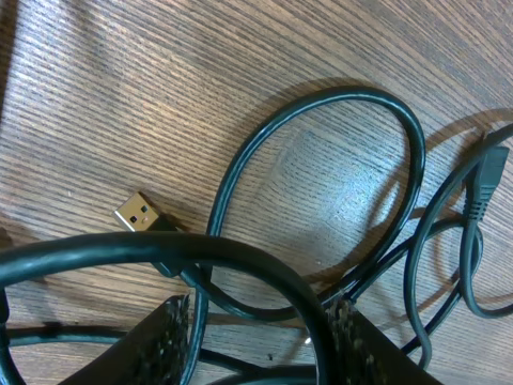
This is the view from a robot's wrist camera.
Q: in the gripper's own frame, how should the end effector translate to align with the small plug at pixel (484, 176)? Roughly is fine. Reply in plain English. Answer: 11 cm to the right and 0 cm up, roughly.
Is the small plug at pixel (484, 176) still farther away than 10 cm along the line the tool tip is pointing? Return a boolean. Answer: False
